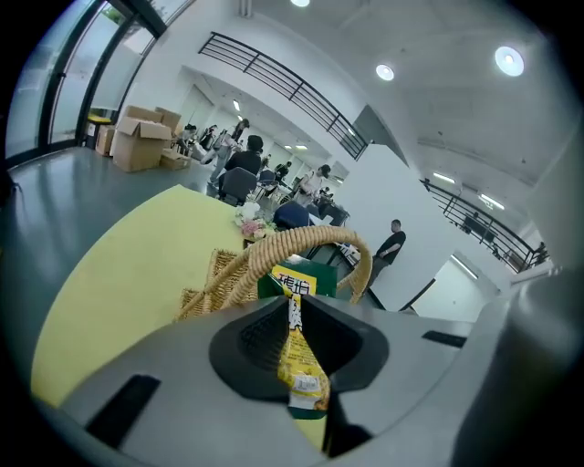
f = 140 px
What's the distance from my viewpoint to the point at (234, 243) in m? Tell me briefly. The depth is 0.55 meters.
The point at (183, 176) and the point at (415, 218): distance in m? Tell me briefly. Roughly 4.97 meters.
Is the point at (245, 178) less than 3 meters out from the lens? Yes
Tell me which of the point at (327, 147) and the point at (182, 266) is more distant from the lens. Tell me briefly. The point at (327, 147) sits farther back.
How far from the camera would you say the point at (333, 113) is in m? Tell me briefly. Estimated at 3.44 meters.
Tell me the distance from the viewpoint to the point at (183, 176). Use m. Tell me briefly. The point at (183, 176) sits about 2.26 meters away.
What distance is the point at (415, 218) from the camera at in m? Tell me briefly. Around 2.44 meters.
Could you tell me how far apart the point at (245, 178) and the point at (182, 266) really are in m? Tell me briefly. Close to 1.56 meters.
